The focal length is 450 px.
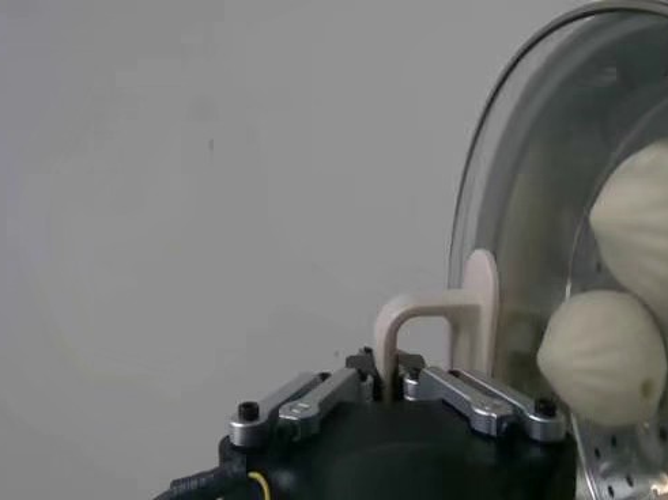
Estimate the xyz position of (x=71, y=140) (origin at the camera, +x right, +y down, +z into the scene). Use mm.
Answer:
(-284, -118, 499)

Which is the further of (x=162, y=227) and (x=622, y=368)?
(x=162, y=227)

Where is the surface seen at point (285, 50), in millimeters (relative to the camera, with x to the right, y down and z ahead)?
(-52, -213, 483)

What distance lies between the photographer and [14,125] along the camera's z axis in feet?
1.643

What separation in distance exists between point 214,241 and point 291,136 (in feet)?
0.467

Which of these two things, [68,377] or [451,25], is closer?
[451,25]

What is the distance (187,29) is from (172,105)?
82 millimetres

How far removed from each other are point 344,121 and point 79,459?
1.594 ft

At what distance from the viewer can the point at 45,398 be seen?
1.701 feet

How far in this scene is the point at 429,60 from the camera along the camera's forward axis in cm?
47.8

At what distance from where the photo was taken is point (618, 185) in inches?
7.71

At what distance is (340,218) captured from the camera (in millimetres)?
492

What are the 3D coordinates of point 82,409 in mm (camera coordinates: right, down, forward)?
(-284, 181, 517)

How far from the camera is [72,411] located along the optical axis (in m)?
0.518

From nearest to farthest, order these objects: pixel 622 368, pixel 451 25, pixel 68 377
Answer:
pixel 622 368, pixel 451 25, pixel 68 377

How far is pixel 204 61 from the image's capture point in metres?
0.486

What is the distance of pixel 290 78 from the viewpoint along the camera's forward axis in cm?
48.5

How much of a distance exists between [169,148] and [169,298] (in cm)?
16.3

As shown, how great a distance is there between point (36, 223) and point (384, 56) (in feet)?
1.387

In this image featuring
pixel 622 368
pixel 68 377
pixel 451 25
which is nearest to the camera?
pixel 622 368

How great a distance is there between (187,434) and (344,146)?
36.9cm

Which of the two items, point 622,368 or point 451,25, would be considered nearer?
point 622,368

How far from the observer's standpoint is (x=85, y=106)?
0.495 meters
